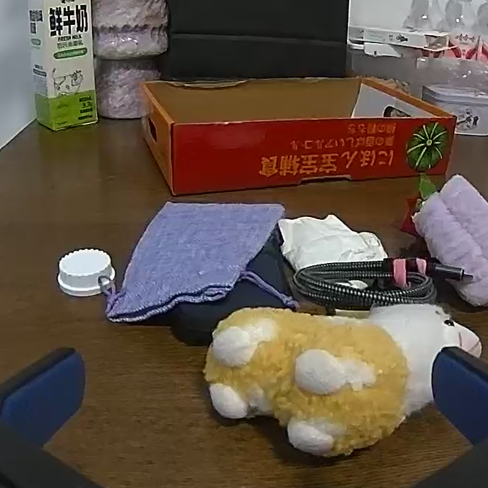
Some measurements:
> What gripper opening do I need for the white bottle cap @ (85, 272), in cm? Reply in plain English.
Just about 4.0 cm.
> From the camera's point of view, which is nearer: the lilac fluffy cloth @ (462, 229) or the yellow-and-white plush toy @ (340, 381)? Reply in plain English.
Pretty sure it's the yellow-and-white plush toy.
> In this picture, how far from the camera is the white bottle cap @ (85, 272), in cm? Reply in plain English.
Somewhere near 35.9 cm.
